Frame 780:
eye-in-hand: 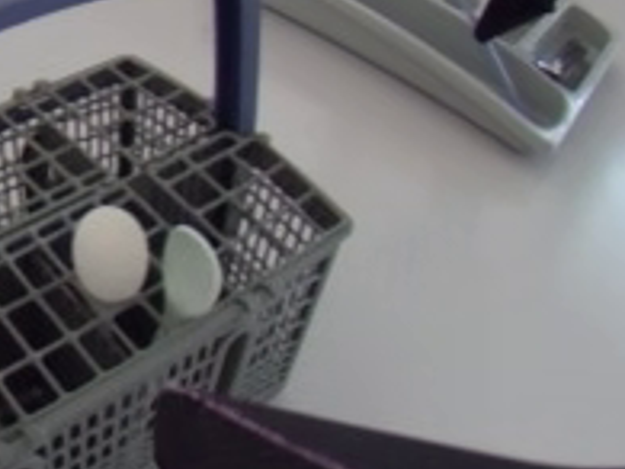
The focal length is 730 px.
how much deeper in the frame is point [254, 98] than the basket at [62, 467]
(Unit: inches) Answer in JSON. {"estimate_in": 2.8}
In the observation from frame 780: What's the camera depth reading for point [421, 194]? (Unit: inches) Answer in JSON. {"estimate_in": 20.0}
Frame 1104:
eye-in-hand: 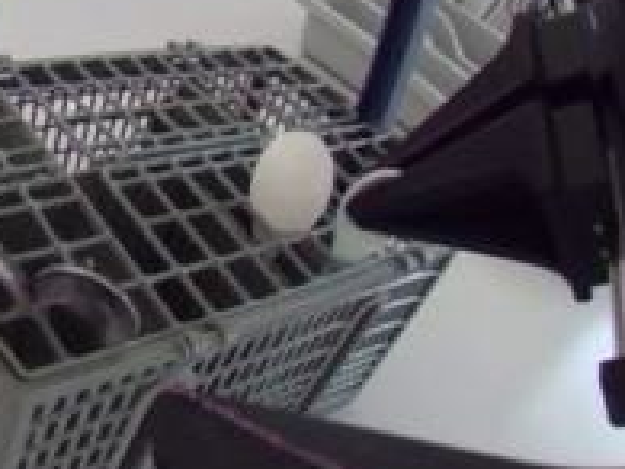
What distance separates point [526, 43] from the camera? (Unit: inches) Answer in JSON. {"estimate_in": 8.2}
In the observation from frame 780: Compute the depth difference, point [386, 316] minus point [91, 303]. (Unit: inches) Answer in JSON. {"estimate_in": 7.3}
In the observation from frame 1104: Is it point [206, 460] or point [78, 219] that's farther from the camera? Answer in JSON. {"estimate": "point [78, 219]"}
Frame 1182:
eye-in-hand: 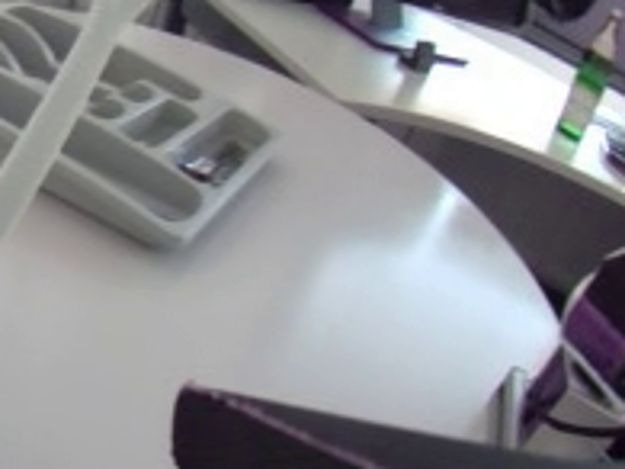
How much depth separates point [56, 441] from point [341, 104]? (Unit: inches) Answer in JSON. {"estimate_in": 28.8}
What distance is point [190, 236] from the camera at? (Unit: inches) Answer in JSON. {"estimate_in": 22.2}
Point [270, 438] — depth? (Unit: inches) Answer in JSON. {"estimate_in": 3.3}
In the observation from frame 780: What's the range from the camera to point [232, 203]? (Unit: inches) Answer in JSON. {"estimate_in": 11.2}
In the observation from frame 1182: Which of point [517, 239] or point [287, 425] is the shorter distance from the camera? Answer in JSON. {"estimate": "point [287, 425]"}
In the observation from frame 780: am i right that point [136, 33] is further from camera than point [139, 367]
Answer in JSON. {"estimate": true}
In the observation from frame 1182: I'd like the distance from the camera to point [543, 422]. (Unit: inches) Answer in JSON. {"estimate_in": 19.0}
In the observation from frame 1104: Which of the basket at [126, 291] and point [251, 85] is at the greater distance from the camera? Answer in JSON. {"estimate": "point [251, 85]"}
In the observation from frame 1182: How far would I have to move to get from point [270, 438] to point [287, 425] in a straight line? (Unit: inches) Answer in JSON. {"estimate_in": 0.1}
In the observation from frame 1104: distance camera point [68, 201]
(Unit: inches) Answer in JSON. {"estimate_in": 8.4}
